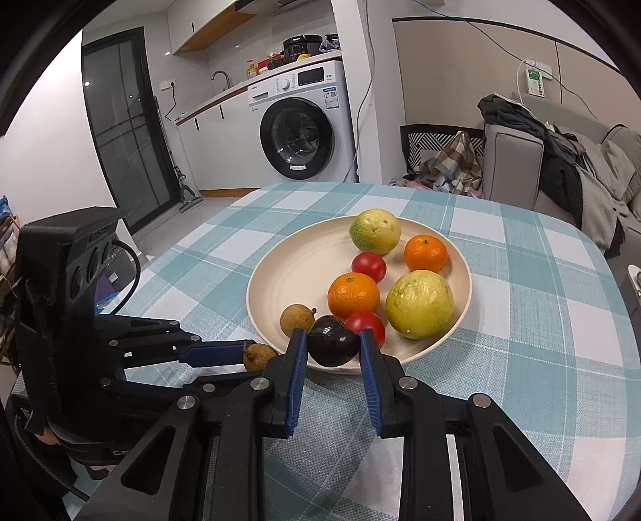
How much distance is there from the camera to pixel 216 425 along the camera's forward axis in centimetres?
6.5

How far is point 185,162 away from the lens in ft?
6.226

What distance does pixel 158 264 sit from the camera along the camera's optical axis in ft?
1.125

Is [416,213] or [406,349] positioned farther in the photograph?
[416,213]

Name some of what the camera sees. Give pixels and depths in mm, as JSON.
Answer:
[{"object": "cream plate", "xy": [297, 273], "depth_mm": 256}, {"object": "dark plum", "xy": [333, 347], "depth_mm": 113}, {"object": "washing machine", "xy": [299, 136], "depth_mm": 1350}]

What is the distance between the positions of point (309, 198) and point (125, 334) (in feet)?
1.204

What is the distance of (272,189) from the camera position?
0.500 meters

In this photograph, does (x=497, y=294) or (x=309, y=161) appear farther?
(x=309, y=161)

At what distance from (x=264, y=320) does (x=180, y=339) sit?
73mm

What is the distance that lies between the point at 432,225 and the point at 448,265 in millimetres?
103

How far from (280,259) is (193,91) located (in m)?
2.600

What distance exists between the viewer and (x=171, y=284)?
0.288m

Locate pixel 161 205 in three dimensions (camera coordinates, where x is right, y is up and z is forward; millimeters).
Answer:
(-1637, 688, 1871)

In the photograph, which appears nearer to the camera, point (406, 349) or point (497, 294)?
point (406, 349)

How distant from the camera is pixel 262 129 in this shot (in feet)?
3.854

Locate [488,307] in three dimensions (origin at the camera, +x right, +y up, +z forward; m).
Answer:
(0.138, -0.027, 0.185)

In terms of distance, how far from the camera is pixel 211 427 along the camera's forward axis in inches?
2.55

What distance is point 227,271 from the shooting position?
0.947 ft
